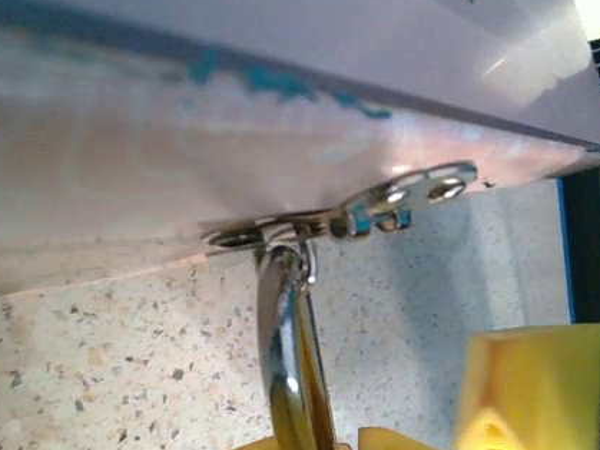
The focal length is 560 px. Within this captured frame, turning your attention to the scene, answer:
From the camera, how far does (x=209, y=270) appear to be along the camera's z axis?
174 millimetres

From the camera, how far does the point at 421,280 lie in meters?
0.296

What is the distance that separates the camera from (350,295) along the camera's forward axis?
0.774 ft

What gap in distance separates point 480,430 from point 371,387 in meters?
0.123

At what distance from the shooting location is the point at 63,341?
133mm

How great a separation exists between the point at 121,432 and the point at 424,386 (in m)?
0.183

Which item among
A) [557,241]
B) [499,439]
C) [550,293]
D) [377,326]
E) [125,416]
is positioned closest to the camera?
[499,439]

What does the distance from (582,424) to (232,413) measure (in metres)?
0.101

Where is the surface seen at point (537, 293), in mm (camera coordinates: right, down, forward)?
(212, 61, 485)

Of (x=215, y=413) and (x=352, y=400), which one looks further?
(x=352, y=400)

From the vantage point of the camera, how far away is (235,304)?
7.10 inches

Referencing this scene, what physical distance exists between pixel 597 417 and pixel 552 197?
1.542ft

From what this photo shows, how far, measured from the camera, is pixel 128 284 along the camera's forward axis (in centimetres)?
14.9

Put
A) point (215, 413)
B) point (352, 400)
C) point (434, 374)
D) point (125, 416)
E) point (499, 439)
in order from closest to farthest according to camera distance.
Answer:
1. point (499, 439)
2. point (125, 416)
3. point (215, 413)
4. point (352, 400)
5. point (434, 374)

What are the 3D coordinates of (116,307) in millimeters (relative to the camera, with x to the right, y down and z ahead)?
(-47, 21, 146)

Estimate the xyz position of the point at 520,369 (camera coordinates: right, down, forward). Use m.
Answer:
(0.050, 0.033, 0.124)

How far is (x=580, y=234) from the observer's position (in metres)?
0.650

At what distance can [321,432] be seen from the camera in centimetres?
7.7

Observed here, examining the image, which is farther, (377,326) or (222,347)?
(377,326)

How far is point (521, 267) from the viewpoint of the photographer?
1.494ft

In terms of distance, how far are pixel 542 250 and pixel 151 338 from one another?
452mm

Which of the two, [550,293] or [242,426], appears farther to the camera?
[550,293]
